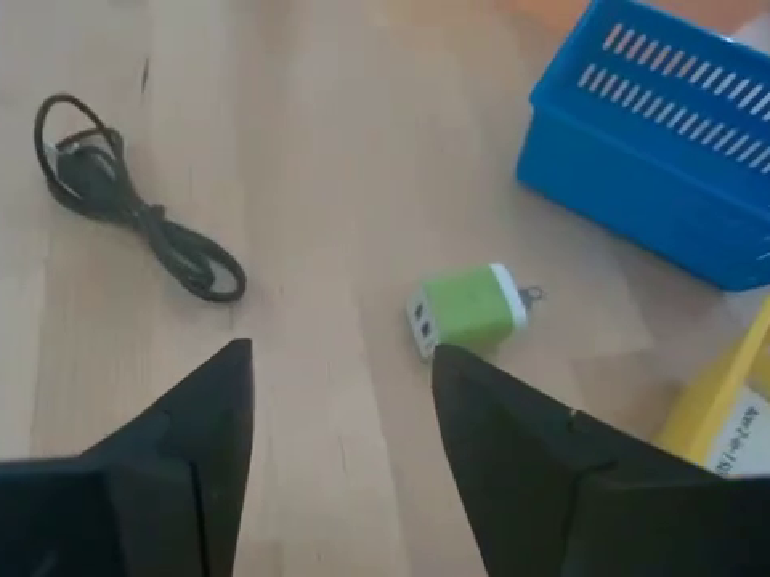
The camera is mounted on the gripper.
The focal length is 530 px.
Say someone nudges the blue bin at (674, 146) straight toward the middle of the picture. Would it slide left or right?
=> Left.
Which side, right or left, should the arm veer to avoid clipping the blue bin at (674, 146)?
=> Left.
